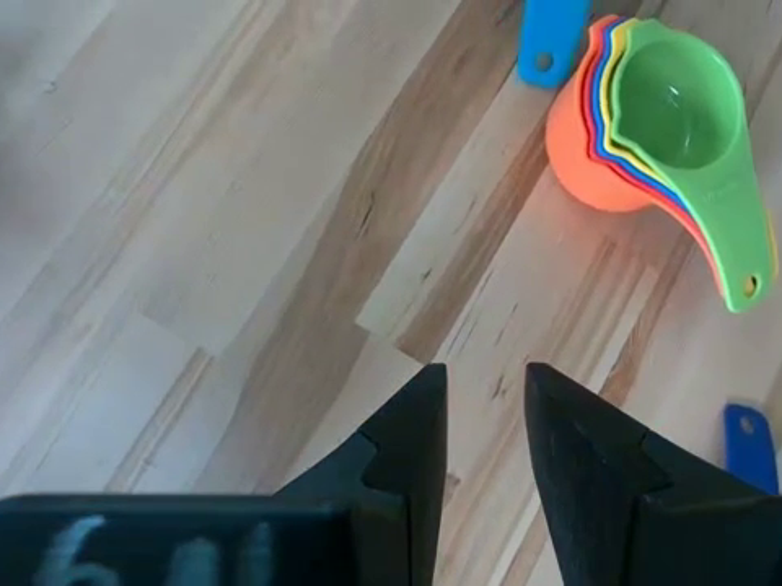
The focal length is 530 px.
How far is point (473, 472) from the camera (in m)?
0.27
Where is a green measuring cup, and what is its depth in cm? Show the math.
Location: (676, 96)
Edge pixels: (627, 36), (775, 255)
Span in pixels = √((775 − 627)² + (255 − 36)²) = 264 px
Actual span ≈ 12.3 cm
Depth = focal length × actual span / span in pixels = 530 × 12.3 / 264 = 24.7 cm
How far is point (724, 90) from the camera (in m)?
0.25
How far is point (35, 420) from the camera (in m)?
0.23
